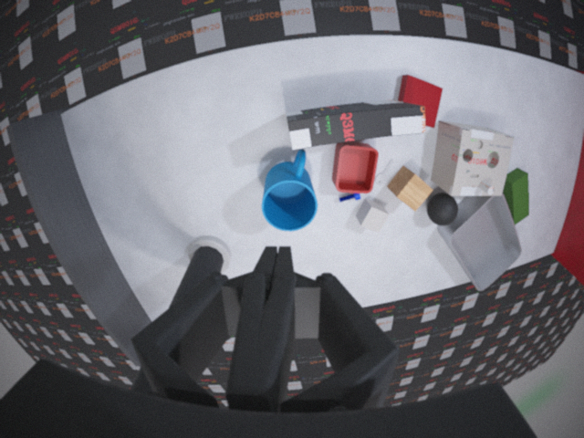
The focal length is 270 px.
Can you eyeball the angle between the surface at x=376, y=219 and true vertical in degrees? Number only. 90
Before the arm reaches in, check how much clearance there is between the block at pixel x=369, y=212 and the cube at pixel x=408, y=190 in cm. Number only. 3.4
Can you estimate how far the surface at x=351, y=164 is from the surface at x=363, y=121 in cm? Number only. 15.1
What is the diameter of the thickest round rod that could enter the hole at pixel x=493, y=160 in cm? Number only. 3.3
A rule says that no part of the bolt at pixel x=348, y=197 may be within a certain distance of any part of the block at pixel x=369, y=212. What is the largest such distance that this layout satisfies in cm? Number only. 1.3
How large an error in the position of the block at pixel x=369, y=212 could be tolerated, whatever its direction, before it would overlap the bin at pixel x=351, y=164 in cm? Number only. 2.7
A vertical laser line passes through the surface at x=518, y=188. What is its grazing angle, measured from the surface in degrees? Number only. 90
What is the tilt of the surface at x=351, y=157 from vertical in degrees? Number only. 90
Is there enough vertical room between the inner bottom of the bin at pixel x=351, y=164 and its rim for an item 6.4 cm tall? no
